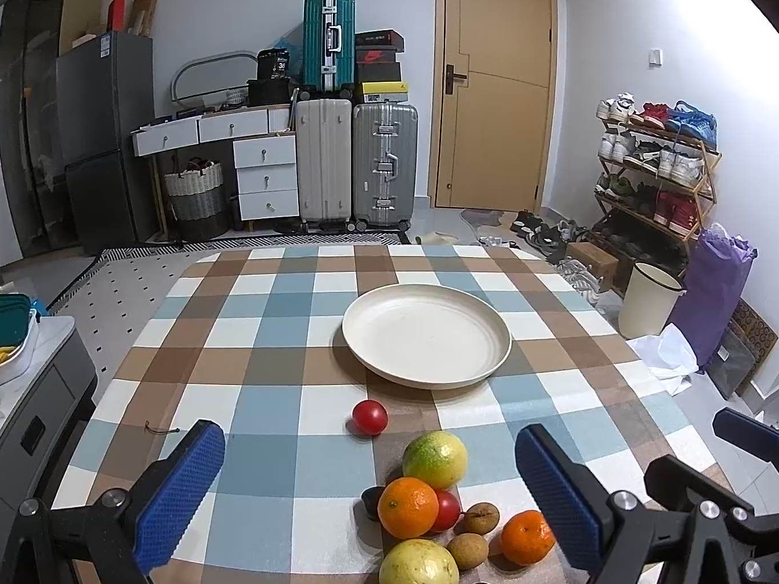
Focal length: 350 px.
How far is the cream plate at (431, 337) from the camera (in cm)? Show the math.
Real size ~ 19.7 cm
Edge pixels: (342, 329), (510, 344)
Size in the image = sqrt((510 - 342)**2 + (344 - 329)**2) = 169 px
Distance = focal length * real size / size in the image = 350 * 19.7 / 169 = 40.8 cm
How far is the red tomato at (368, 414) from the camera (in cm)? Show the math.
Real size ~ 3.2 cm
Edge pixels: (360, 402), (380, 432)
Size in the image = sqrt((380 - 360)**2 + (432 - 402)**2) = 36 px
Distance = focal length * real size / size in the image = 350 * 3.2 / 36 = 31.1 cm
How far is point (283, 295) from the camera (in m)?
0.500
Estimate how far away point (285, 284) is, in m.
0.530
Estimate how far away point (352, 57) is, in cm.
147.6
